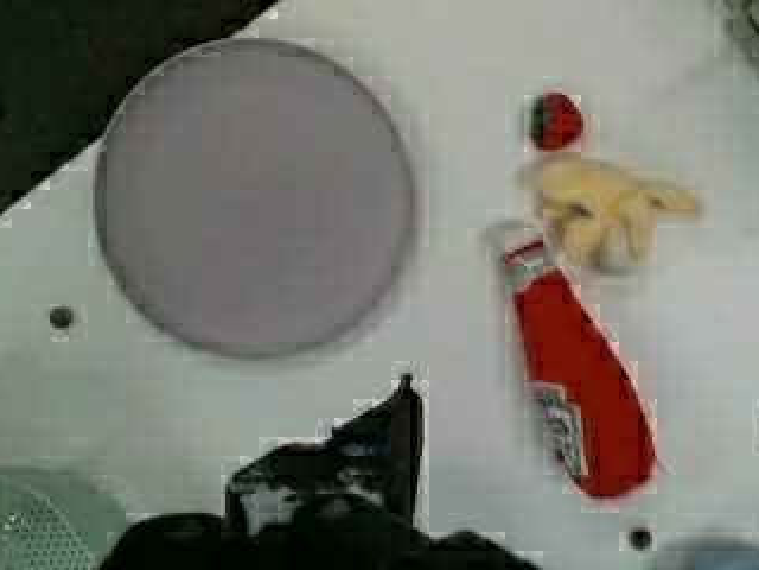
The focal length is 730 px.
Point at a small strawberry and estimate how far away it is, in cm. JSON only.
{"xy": [556, 124], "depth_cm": 55.0}
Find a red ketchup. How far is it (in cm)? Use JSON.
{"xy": [587, 402], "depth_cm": 53.3}
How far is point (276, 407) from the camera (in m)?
0.550
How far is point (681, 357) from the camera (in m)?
0.568
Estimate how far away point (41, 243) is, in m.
0.544
